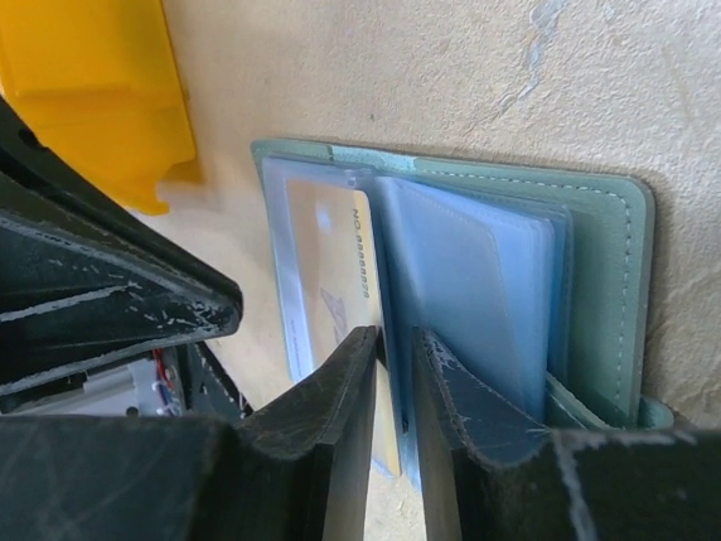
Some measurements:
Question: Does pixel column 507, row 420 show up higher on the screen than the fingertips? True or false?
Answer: False.

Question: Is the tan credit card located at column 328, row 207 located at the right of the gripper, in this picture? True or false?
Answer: False

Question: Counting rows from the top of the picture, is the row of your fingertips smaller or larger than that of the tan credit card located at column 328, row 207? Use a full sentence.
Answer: The row number is larger for the fingertips.

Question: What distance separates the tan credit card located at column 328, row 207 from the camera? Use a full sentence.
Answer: The camera depth at the tan credit card located at column 328, row 207 is 15.8 centimeters.

